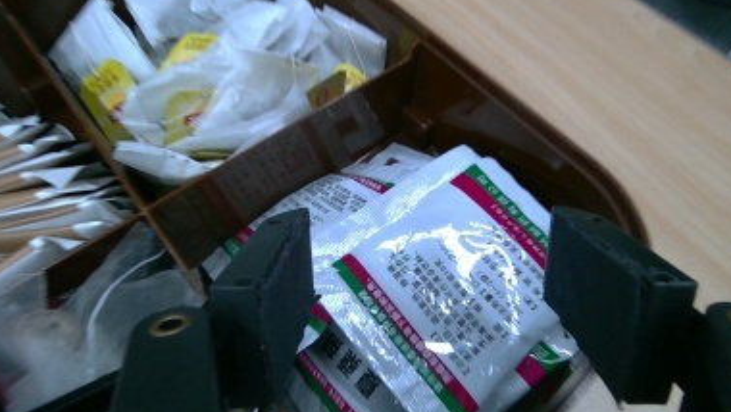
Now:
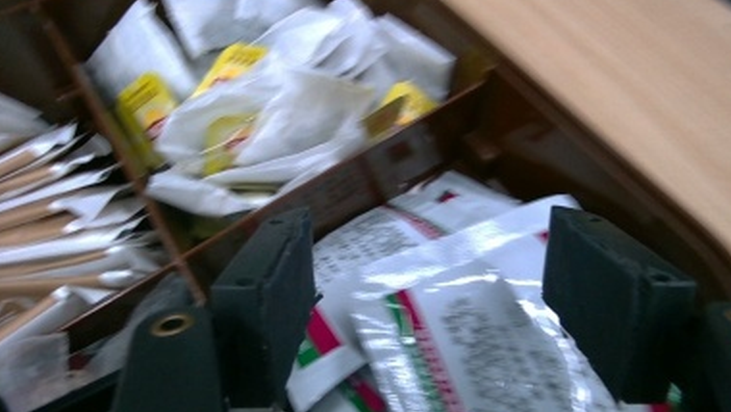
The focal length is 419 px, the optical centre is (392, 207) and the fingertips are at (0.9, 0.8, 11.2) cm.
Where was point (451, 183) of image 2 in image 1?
[394, 153]
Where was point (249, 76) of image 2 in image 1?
[203, 57]
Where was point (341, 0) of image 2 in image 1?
out of view
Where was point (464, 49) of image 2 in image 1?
[395, 31]
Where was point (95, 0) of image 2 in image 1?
out of view
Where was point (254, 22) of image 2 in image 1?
[207, 14]
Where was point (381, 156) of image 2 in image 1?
[330, 131]
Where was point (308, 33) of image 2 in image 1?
[257, 21]
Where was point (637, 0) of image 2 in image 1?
out of view
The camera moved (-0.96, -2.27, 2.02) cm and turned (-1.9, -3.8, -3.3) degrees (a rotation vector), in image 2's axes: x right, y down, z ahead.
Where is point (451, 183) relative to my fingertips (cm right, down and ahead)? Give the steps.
Match in image 1: (394, 153)
Lens distortion: small
Without the rotation = (394, 153) rotated by (1.9, 3.8, 3.3) degrees = (425, 140)
Parallax in y = 140 - 183 = -43 px
Pixels from centre = 140 - 207 = -67 px
Depth = (focal length * move down - pixels from centre * move ahead) / parallax = (419 * (-2.27) - (-67) * 2.02) / (-43) = (-951.13 - (-135.34)) / (-43) = -815.79 / (-43) = 19.0 cm
Right of the camera = (x - centre x) * depth / focal length = (451 - 392) * 19.0 / 419 = 2.7 cm
Down from the camera = (y - centre y) * depth / focal length = (183 - 207) * 19.0 / 419 = -1.1 cm
Offset = (right, down, depth) - fingertips = (2.7, -1.1, 19.0) - (0.9, 0.8, 11.2) = (1.8, -1.9, 7.8) cm
Would closing now pinch that exact spot? no
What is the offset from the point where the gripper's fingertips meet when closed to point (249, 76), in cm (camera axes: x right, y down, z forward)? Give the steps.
Match in image 1: (203, 57)
Lens distortion: small
Without the rotation = (203, 57) rotated by (1.9, 3.8, 3.3) degrees = (242, 36)
Parallax in y = 36 - 76 = -40 px
Pixels from centre = 36 - 207 = -171 px
Depth = (focal length * move down - pixels from centre * move ahead) / parallax = (419 * (-2.27) - (-171) * 2.02) / (-40) = (-951.13 - (-345.42)) / (-40) = -605.71 / (-40) = 15.1 cm
Right of the camera = (x - centre x) * depth / focal length = (249 - 392) * 15.1 / 419 = -5.2 cm
Down from the camera = (y - centre y) * depth / focal length = (76 - 207) * 15.1 / 419 = -4.7 cm
Offset = (right, down, depth) - fingertips = (-5.2, -4.7, 15.1) - (0.9, 0.8, 11.2) = (-6.1, -5.5, 3.9) cm
Would closing now pinch that exact spot? no
